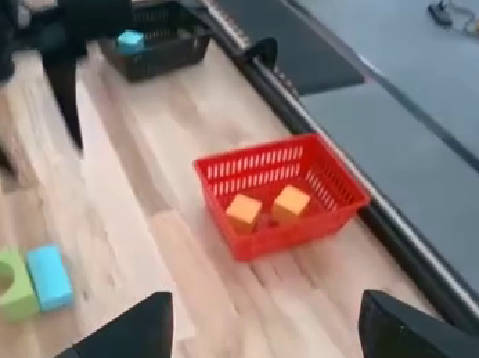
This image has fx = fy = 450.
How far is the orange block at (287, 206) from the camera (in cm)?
47.3
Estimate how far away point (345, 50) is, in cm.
252.3
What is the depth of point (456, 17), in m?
2.930
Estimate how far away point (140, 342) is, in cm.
7.9
